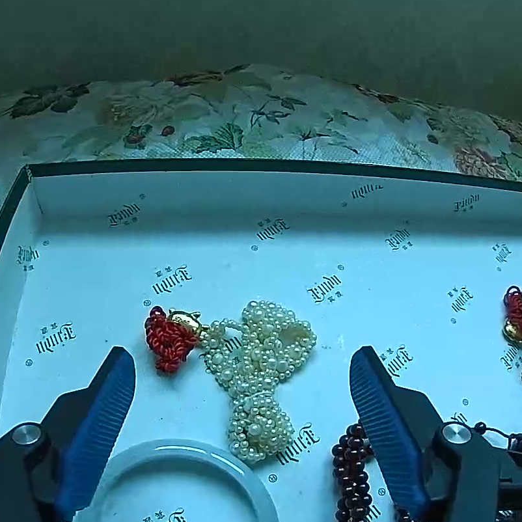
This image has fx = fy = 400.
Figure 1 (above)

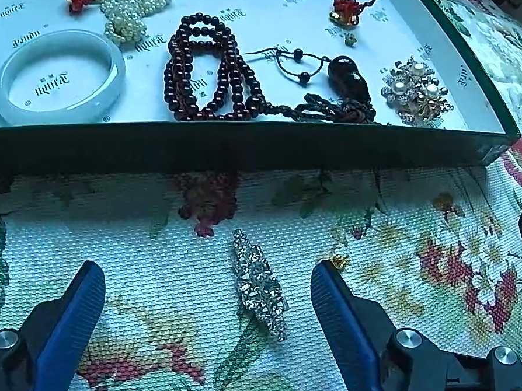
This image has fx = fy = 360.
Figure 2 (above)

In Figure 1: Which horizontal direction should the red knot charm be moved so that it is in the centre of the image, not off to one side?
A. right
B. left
A
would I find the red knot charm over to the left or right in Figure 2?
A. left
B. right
B
